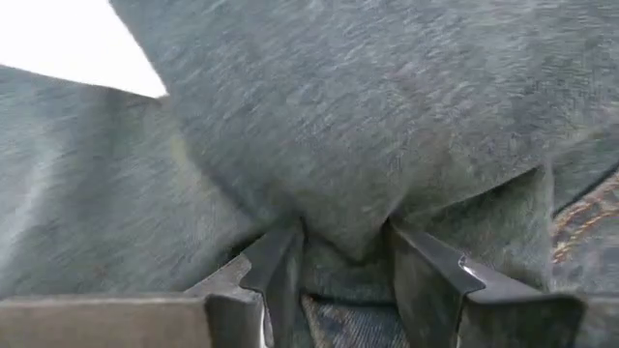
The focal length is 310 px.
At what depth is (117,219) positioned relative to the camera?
10.7 cm

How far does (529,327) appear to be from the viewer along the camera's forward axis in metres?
0.043

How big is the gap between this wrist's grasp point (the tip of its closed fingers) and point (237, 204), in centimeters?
3.8

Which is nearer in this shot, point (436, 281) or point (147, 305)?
point (147, 305)

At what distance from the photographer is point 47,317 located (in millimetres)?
36

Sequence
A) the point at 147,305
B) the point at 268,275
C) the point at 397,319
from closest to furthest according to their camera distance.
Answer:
1. the point at 147,305
2. the point at 268,275
3. the point at 397,319

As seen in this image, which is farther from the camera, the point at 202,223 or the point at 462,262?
the point at 202,223

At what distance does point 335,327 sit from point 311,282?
16 mm

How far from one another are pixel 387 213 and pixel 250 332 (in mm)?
64

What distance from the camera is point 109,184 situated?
0.110m

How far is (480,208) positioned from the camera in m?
0.108

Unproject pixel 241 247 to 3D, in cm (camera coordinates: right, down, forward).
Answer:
(-2.4, 2.4, 10.7)

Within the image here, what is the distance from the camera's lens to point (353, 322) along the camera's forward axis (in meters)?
0.102

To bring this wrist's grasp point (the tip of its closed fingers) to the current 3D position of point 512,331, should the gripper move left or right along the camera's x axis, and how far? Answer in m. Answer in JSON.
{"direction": "right", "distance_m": 0.020}

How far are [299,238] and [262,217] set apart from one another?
0.021 meters

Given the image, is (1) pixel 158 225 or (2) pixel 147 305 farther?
(1) pixel 158 225

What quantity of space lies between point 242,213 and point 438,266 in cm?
6.6

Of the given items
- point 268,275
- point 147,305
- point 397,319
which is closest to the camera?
point 147,305

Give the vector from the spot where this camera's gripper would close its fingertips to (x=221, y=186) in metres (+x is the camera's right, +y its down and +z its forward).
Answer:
(-0.042, -0.016, 0.001)

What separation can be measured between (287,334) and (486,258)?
6.9 centimetres

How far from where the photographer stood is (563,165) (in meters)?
0.107

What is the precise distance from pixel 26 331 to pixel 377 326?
0.090 metres

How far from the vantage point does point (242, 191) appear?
10.9 cm

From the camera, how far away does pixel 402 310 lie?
3.43 inches

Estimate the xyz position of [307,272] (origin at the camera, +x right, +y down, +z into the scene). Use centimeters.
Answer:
(-0.2, 3.2, 10.7)

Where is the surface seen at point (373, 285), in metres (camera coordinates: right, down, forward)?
(0.021, 0.036, 0.105)
